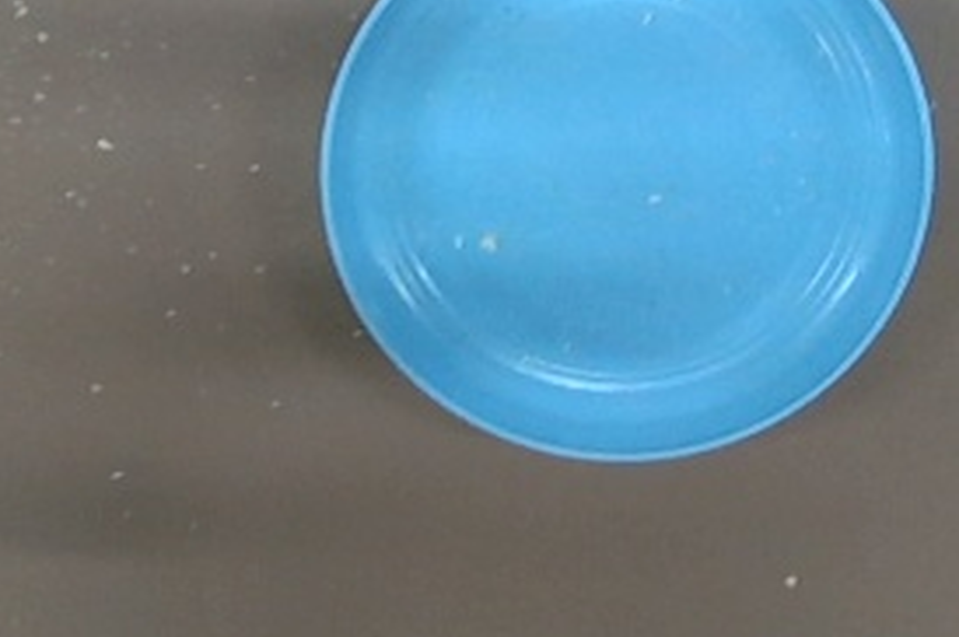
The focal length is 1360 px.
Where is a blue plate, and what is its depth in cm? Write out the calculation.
Location: (628, 148)
Opposite edges: (323, 169), (932, 169)
Size in pixels = 932 − 323 = 609 px
True size ≈ 19.7 cm
Distance = focal length × true size ÷ size in pixels = 1360 × 19.7 ÷ 609 = 44.0 cm
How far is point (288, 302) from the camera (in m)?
0.49
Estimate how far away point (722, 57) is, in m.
0.45
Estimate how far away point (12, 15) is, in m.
0.46
